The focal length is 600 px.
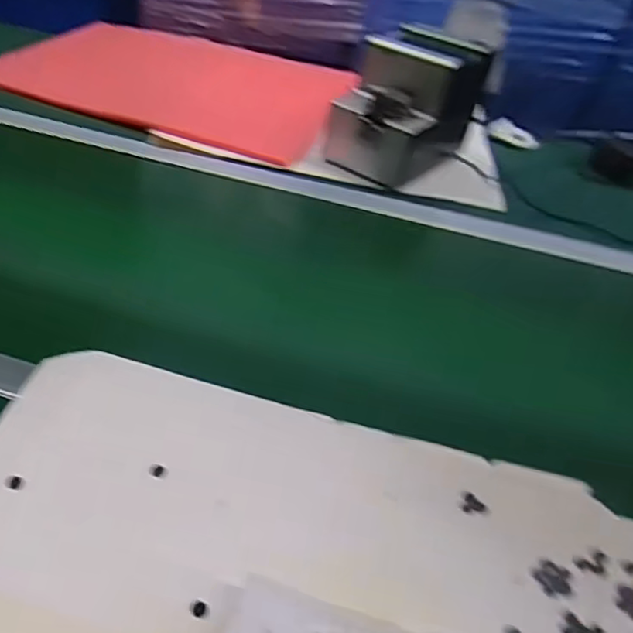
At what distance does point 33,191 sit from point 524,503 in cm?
95.5

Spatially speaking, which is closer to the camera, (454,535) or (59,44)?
(454,535)

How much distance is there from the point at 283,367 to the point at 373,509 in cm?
76.4

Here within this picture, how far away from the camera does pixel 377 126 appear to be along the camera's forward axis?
0.81m

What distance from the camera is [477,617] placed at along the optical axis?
0.39 meters

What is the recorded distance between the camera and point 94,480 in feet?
1.31

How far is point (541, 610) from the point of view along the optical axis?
405mm

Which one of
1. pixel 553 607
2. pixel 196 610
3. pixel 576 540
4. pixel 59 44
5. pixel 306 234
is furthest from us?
pixel 306 234

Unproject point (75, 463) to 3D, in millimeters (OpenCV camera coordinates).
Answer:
(-177, 108, 405)

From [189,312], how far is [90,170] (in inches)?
12.98

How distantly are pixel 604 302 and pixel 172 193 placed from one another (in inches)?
29.99

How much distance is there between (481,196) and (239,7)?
2.021 feet

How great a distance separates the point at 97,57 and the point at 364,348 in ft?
2.24

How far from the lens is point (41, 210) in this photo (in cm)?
105.8

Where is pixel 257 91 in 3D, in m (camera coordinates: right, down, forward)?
(-0.105, -0.356, 1.009)

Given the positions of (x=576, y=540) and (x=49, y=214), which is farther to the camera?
(x=49, y=214)

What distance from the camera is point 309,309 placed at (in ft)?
3.91

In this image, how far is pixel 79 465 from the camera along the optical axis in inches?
15.95

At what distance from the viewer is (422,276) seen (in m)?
1.12

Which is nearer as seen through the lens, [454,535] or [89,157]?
[454,535]

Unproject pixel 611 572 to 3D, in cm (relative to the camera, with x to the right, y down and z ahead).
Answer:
(19.8, 17.8, 43.6)

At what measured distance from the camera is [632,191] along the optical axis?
0.96 meters

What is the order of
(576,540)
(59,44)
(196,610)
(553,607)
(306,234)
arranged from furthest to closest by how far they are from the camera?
(306,234)
(59,44)
(576,540)
(553,607)
(196,610)
